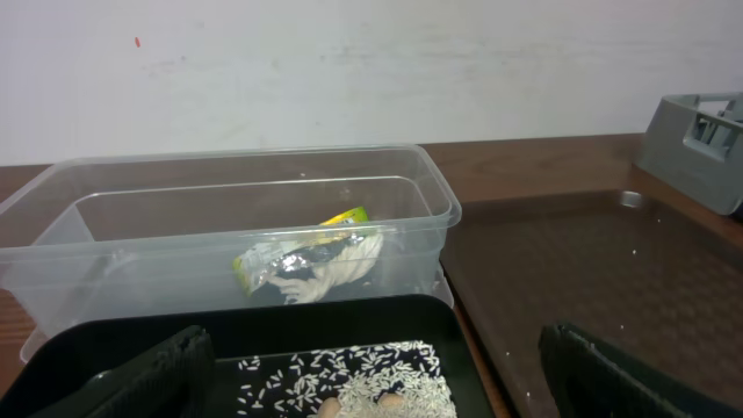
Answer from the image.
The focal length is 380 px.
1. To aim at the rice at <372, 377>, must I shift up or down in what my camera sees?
down
